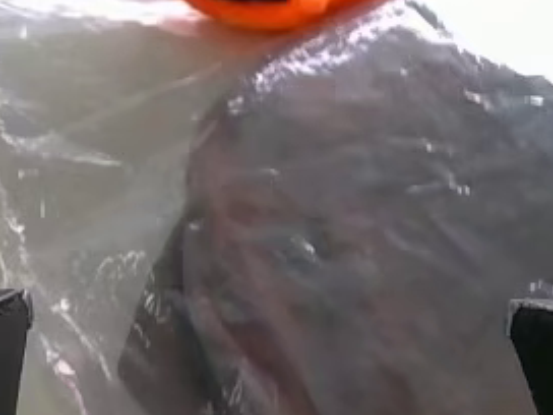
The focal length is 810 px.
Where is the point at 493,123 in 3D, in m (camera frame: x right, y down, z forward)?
(0.056, -0.021, 0.216)

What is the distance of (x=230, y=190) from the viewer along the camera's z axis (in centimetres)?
21.3

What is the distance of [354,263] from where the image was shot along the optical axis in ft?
0.622

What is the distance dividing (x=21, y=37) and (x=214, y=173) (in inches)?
5.22

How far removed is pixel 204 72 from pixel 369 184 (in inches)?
4.00

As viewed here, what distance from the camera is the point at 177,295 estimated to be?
8.09 inches

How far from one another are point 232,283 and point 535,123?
88 mm

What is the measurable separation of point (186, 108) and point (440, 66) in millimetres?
85

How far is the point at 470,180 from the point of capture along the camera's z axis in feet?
0.663

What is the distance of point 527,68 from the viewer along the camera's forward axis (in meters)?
0.232

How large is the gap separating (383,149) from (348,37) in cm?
6.1

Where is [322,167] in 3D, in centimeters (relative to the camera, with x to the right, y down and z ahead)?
(1.2, -1.0, 21.3)

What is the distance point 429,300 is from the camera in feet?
0.590

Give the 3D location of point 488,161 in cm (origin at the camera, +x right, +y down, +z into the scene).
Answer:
(5.2, -1.1, 20.6)

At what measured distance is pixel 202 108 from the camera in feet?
0.892

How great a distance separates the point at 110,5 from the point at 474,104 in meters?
0.161

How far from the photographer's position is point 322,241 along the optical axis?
0.196 m

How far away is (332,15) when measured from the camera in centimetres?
28.4
